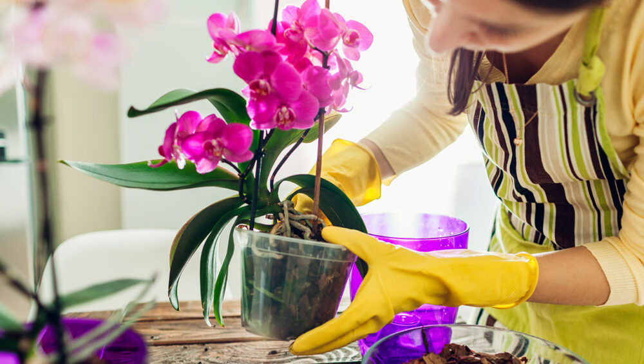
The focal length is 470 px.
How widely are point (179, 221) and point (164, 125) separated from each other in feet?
1.14

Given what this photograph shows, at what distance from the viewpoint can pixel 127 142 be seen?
164 cm

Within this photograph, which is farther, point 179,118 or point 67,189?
point 67,189

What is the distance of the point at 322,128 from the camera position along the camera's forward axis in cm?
51

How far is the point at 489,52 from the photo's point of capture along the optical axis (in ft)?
2.27

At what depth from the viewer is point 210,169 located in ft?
1.55

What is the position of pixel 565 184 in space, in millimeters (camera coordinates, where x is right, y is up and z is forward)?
(367, -4, 707)

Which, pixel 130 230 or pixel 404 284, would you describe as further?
pixel 130 230

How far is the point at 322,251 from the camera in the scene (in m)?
0.48

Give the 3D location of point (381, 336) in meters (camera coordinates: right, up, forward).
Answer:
(0.09, -0.23, 0.70)

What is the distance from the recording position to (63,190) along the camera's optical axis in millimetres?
1840

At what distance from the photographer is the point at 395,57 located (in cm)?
151

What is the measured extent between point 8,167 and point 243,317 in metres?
1.15

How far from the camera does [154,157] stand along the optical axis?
64.4 inches

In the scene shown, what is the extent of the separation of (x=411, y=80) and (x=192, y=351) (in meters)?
1.15

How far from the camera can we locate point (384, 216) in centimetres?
80

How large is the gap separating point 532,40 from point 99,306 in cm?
112

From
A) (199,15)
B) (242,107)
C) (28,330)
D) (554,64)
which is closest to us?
(28,330)

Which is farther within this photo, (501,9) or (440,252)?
(440,252)

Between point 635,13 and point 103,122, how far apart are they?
67.9 inches

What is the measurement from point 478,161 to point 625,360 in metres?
1.10

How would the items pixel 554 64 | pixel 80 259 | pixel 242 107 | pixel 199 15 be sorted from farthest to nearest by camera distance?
pixel 199 15 → pixel 80 259 → pixel 554 64 → pixel 242 107

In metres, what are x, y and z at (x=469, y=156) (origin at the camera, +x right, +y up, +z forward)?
(0.55, 0.10, 1.74)
